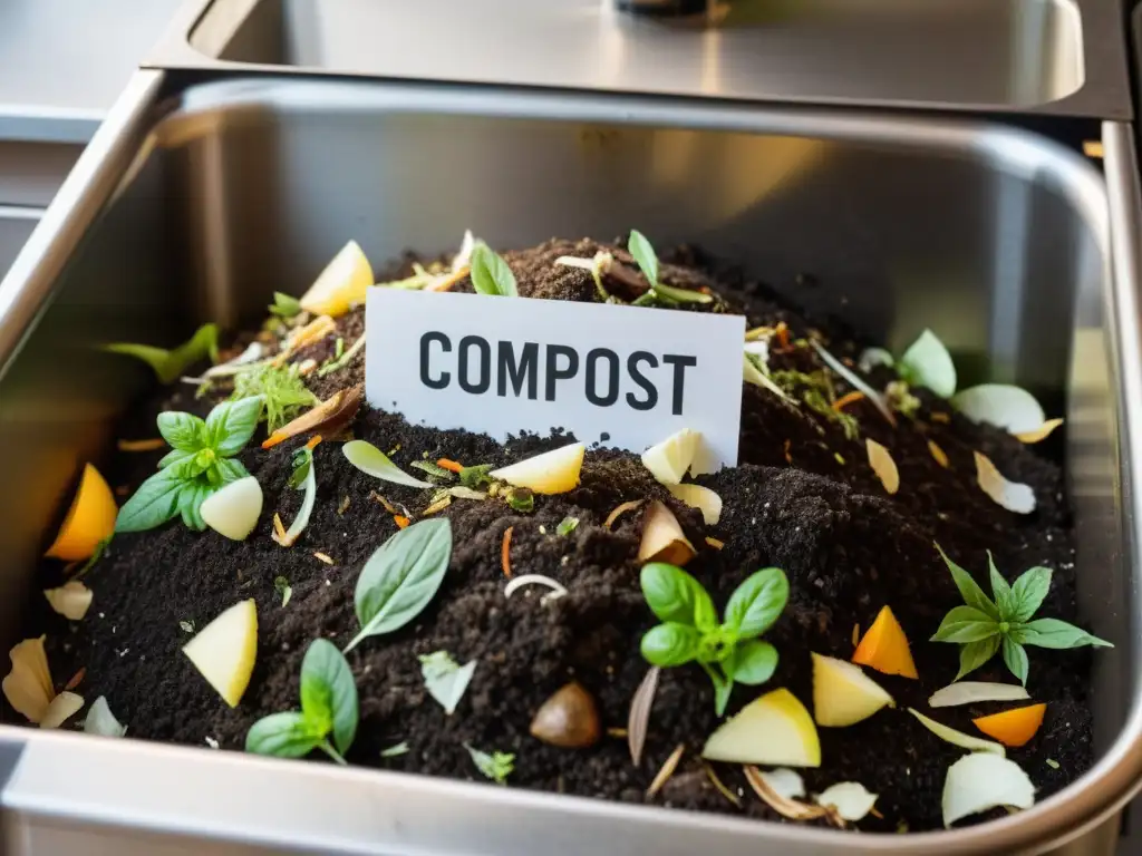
Operator: Give me the width of the brown seed at pixel 568,719, please. Answer in cm.
Robot: 2.5 centimeters
Operator: How far into the scene is the white sign at pixel 558,367, counting from the camera? Answer in cm.
Robot: 69.3 centimeters
Operator: What would a ruler say the compost pile at pixel 600,575 is, lengthwise? Answer in cm.
Robot: 39.3 centimeters
Operator: Whats the length of the white sign at pixel 558,367
Answer in cm.
Robot: 15.1 centimeters
